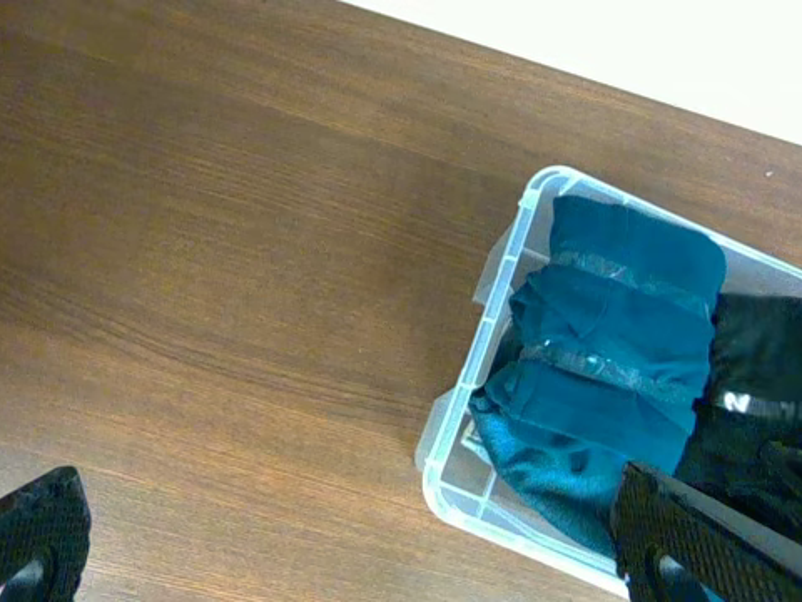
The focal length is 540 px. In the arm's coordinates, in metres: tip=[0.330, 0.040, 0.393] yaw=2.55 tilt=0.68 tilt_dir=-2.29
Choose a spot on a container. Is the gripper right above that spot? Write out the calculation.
Container: at (493, 524)
Going straight down, the gripper lands at: (309, 437)
Gap right in the picture ≈ 0.124 m
Gap up in the picture ≈ -0.054 m
Picture right, in the arm's axes = (cos(yaw), sin(yaw)) = (cos(2.55), sin(2.55)) = (-0.830, 0.558)
Picture up, in the arm's axes = (-sin(yaw), cos(yaw)) = (-0.558, -0.830)
Move = gap right × picture right + gap up × picture up = 0.124 × (-0.830, 0.558) + (-0.054) × (-0.558, -0.830) = (-0.073, 0.114) m
New position = tip + move = (0.330, 0.040) + (-0.073, 0.114) = (0.257, 0.154) m
Length of the move = √((-0.073)² + 0.114²) = 0.135 m
Lined up (within 0.02 m)? 0.135 ≥ 0.02, so no
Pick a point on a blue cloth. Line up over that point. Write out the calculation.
Blue cloth: at (582, 402)
Going straight down, the gripper lands at: (309, 437)
Gap right in the picture ≈ 0.186 m
Gap up in the picture ≈ 0.028 m
Picture right, in the arm's axes = (cos(yaw), sin(yaw)) = (cos(2.55), sin(2.55)) = (-0.830, 0.558)
Picture up, in the arm's axes = (-sin(yaw), cos(yaw)) = (-0.558, -0.830)
Move = gap right × picture right + gap up × picture up = 0.186 × (-0.830, 0.558) + 0.028 × (-0.558, -0.830) = (-0.170, 0.081) m
New position = tip + move = (0.330, 0.040) + (-0.170, 0.081) = (0.160, 0.121) m
Length of the move = √((-0.170)² + 0.081²) = 0.188 m
Lined up before the move (within 0.02 m)? 0.188 ≥ 0.02, so no
